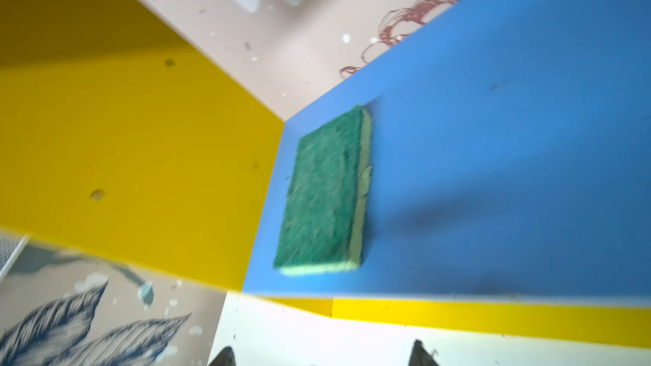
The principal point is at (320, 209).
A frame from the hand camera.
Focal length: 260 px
[request] Taking the camera as the origin, where is the green sponge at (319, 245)? Express it as x, y, z in metres along x right, y down, z forward.
[reply] (-0.002, 0.021, 0.167)
